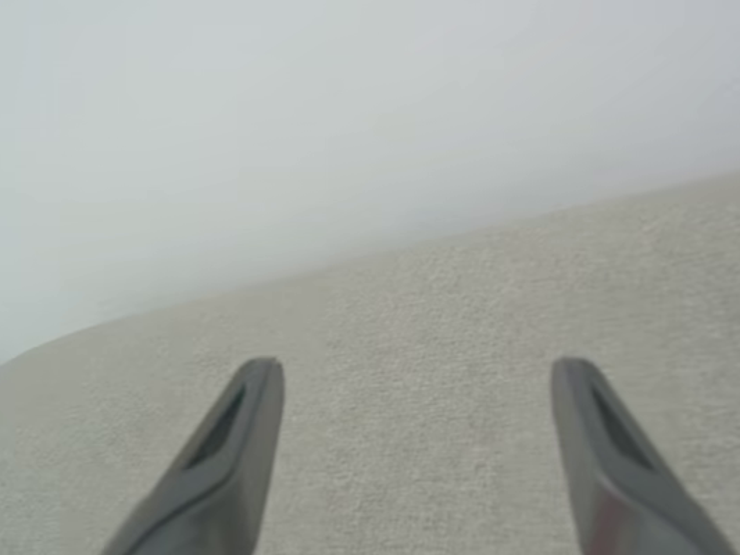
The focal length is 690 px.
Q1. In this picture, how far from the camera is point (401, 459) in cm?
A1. 30.7 cm.

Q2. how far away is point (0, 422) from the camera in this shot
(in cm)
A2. 57.3 cm.

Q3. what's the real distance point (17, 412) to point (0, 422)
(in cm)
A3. 1.6 cm.

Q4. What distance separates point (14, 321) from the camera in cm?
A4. 99.8 cm.

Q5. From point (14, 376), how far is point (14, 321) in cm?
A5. 39.0 cm.

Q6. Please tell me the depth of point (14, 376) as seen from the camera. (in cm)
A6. 65.1 cm.

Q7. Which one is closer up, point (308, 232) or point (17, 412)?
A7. Point (17, 412).

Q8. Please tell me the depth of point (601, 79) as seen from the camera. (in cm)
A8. 52.6 cm.

